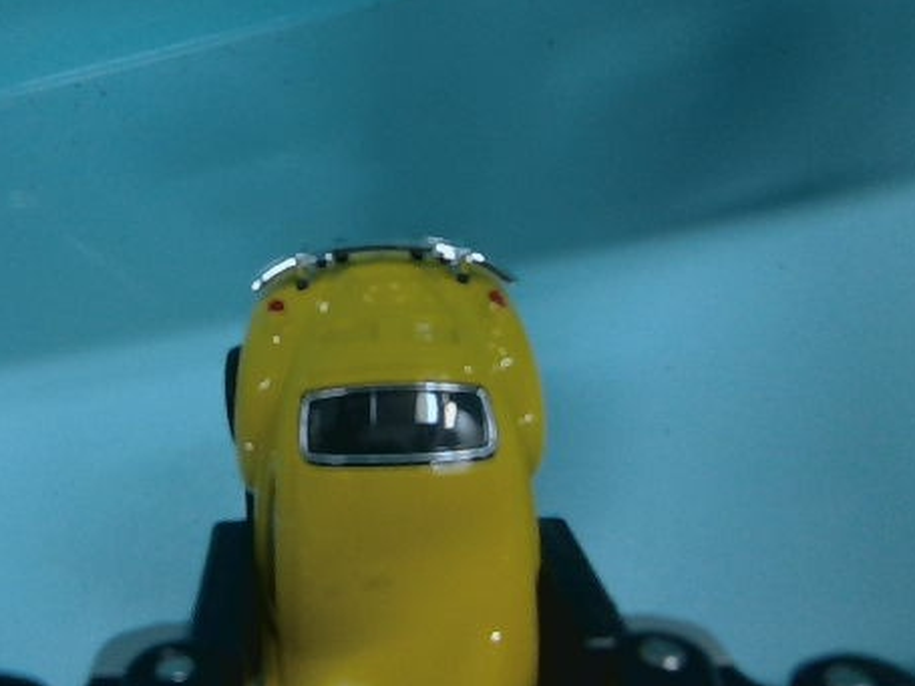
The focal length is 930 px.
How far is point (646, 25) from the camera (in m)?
0.185
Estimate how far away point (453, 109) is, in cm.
19.2
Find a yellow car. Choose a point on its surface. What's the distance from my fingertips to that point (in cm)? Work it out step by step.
Where the fingertips would meet: pixel (390, 580), depth ~ 16.0 cm
Yellow car: pixel (385, 403), depth ~ 13.4 cm
Forward = object depth - fingertip depth = 13.4 - 16.0 = -2.6 cm
Right of the fingertips ~ -0.3 cm
Down from the fingertips ~ -3.5 cm
Distance = sqrt(forward**2 + right**2 + down**2) = sqrt((-2.6)**2 + (-0.3)**2 + (-3.5)**2) = 4.4 cm
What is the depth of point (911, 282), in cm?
18.2
